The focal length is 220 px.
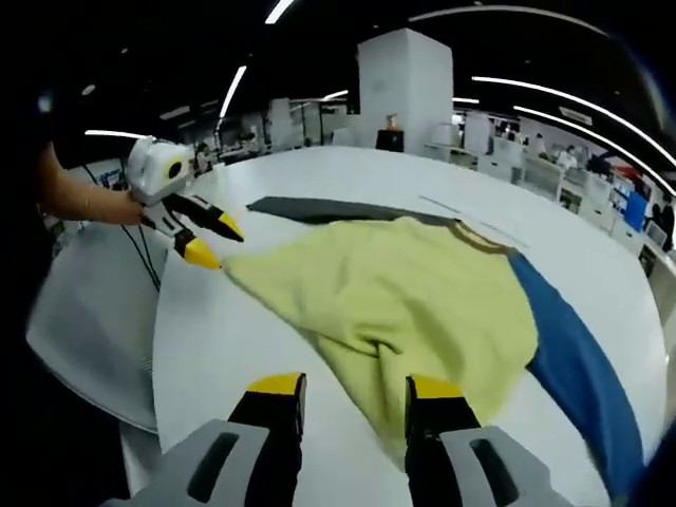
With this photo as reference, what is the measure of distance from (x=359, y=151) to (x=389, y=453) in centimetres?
145.6

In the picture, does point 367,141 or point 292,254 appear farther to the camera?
point 367,141

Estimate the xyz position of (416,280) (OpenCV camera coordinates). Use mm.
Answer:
(76, 10, 245)

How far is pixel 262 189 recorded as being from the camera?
636 mm

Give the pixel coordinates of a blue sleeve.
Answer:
[577, 359]

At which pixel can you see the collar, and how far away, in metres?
(475, 238), 0.328 metres

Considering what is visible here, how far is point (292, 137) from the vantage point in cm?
500.5

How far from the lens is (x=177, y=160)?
0.186 metres

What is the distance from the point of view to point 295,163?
1.030 m

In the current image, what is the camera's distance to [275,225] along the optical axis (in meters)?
0.404

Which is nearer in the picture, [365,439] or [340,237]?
[365,439]

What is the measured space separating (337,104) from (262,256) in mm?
6193

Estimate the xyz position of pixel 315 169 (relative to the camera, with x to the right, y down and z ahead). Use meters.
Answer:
(-0.137, -0.408, 0.821)

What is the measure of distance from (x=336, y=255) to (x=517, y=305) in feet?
0.780

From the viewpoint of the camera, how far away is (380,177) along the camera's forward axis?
0.661 m

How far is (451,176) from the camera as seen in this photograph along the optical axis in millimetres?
709

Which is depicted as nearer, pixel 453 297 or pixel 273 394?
pixel 273 394

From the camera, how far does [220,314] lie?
221 mm

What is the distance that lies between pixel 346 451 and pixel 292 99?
21.266 feet
